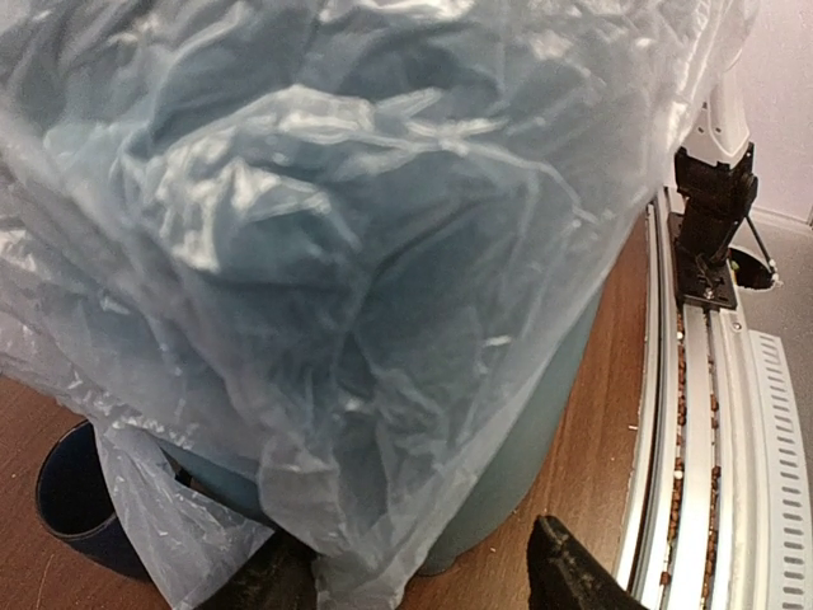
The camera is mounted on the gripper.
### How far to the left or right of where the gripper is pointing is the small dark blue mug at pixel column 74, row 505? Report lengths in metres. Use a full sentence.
Centering the tool tip on the small dark blue mug at pixel column 74, row 505 calls for a sideways translation of 0.23 m left.

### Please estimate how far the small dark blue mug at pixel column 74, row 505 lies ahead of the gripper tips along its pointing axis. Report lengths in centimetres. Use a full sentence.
The along-axis distance from the fingertips to the small dark blue mug at pixel column 74, row 505 works out to 7 cm.

